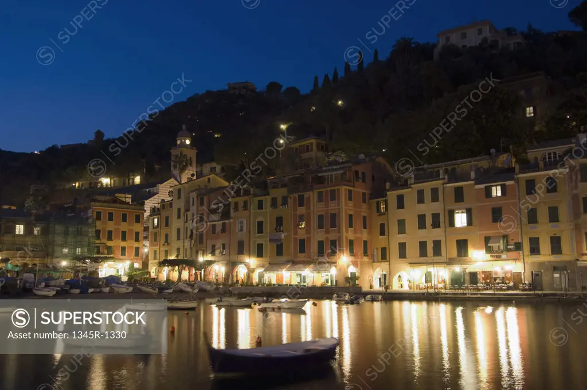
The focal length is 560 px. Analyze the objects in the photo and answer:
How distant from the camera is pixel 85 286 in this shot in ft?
182

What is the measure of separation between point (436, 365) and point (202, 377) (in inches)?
322

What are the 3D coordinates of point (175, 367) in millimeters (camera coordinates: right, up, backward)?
(-4326, -6325, -20719)

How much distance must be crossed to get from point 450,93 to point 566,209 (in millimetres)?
36013

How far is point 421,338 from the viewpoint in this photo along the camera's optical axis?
26422mm

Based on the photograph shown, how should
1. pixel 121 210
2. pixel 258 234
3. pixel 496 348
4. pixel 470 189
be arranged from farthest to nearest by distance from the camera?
1. pixel 121 210
2. pixel 258 234
3. pixel 470 189
4. pixel 496 348

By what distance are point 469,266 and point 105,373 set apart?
39.2 metres

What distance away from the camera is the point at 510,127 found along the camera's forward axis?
214 feet

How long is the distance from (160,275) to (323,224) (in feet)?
96.3

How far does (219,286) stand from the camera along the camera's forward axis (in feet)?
205

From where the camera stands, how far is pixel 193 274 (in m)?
71.5

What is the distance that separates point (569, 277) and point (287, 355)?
35427mm

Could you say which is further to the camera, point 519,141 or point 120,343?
point 519,141

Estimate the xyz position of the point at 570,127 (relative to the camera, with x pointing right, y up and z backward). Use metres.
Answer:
(30.52, 7.49, -62.25)

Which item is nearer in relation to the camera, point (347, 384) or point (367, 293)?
point (347, 384)

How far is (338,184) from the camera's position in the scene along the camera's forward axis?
57531 mm

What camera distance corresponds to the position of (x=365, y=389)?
55.4 ft

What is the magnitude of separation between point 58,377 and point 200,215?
174 feet

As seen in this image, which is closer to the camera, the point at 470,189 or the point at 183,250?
the point at 470,189

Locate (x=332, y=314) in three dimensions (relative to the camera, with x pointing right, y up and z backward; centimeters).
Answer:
(279, -846, -4012)

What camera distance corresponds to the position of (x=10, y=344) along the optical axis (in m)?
25.5

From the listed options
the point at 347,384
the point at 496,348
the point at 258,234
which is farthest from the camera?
the point at 258,234

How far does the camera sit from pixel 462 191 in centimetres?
5241
